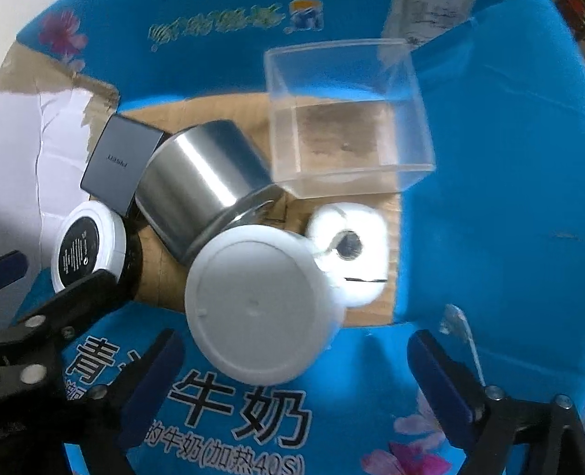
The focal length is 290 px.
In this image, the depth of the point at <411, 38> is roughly 12 centimeters.
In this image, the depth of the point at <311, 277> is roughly 11 centimeters.
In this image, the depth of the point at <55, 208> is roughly 17 centimeters.
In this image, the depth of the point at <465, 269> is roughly 12 centimeters.
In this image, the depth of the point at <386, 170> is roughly 11 centimeters.
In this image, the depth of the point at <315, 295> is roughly 11 centimeters.
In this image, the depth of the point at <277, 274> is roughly 11 centimeters.
